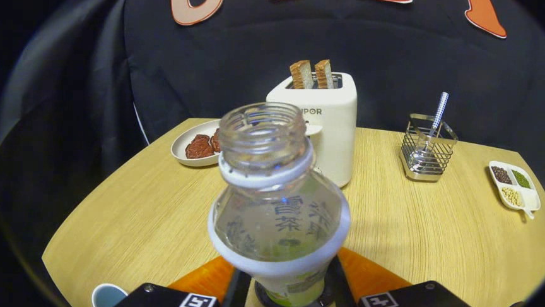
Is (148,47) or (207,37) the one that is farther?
(148,47)

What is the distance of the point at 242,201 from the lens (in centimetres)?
8.1

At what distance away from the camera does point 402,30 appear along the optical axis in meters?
0.322

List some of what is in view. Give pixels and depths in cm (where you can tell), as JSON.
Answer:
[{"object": "white plate", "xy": [180, 153], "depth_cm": 46.7}, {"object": "wire holder", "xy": [427, 150]}, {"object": "wooden table", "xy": [146, 220], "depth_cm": 30.4}, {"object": "metal utensil", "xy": [439, 112], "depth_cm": 28.7}, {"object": "small white divided dish", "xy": [531, 196]}]

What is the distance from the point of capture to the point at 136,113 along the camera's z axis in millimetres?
934

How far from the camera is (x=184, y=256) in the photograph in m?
0.238

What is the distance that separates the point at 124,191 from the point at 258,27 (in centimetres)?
59.1

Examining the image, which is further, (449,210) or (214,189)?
(214,189)

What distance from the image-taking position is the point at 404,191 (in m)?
0.281

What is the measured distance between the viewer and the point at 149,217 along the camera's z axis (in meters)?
0.310

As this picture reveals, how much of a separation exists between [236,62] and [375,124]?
0.460m

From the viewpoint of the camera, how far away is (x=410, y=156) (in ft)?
1.015

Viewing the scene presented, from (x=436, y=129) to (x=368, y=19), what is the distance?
325 millimetres

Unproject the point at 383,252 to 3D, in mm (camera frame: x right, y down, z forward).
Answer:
(135, 140, 202)

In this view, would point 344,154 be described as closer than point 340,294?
No

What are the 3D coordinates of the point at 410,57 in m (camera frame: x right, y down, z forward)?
(0.315, -0.266, 0.354)

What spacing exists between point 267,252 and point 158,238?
0.283 meters

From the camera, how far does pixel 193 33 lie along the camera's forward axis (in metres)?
0.571
